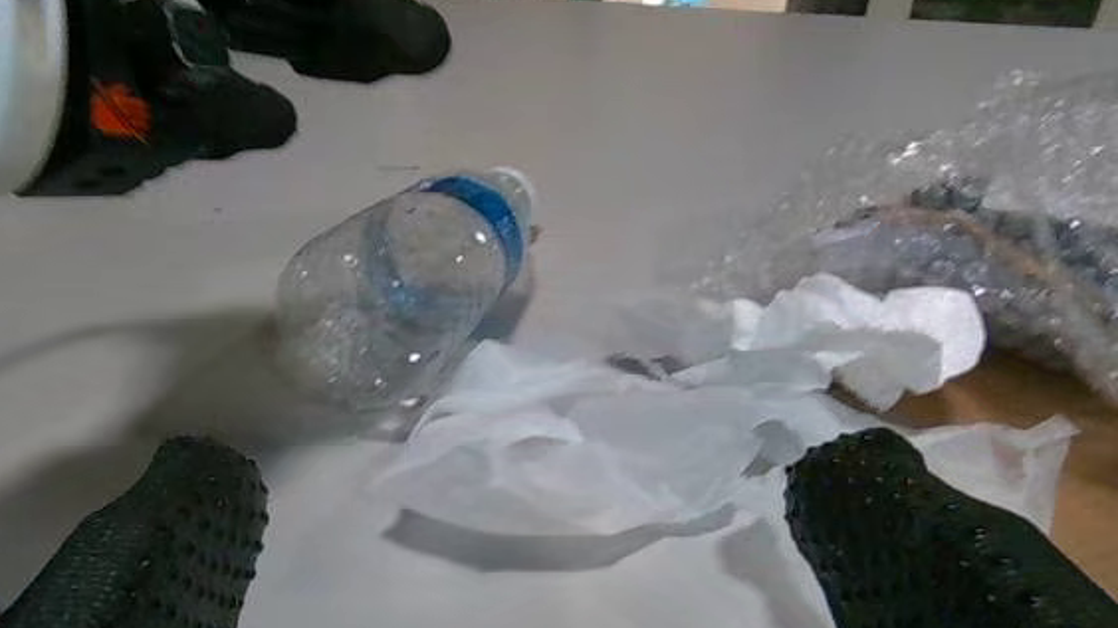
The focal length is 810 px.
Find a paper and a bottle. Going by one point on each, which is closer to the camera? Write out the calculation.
Paper: at (641, 434), depth ≈ 20.4 cm
Bottle: at (395, 296), depth ≈ 23.7 cm
Compare the depths: 20.4 < 23.7
Closer: paper
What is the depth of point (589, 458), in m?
0.199
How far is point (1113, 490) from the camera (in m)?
0.189
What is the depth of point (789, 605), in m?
0.173
